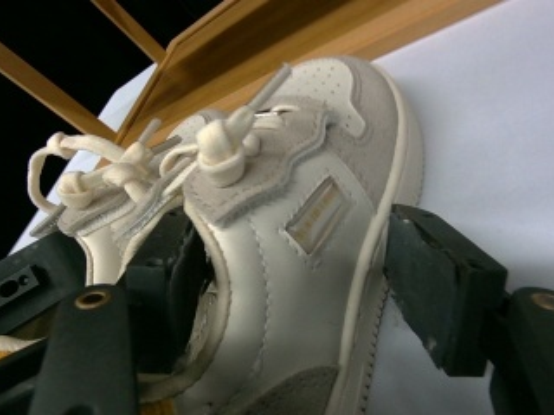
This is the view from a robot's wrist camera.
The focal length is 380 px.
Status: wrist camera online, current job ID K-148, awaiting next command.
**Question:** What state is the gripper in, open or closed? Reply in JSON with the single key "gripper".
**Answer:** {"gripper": "open"}

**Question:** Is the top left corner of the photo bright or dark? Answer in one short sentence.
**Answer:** The top left corner is dark, almost black.

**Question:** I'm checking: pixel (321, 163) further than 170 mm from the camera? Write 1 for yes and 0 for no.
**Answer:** 0

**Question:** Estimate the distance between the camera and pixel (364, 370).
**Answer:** Roughly 91 mm.

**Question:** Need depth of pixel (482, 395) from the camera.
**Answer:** Roughly 79 mm.

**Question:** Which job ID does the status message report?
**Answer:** Job ID K-148

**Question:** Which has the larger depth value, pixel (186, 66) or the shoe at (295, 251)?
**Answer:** Pixel (186, 66).

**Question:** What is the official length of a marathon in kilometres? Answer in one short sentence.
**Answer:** A marathon is 42.195 kilometres long.

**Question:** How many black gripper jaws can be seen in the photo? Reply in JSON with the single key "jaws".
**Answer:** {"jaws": 2}

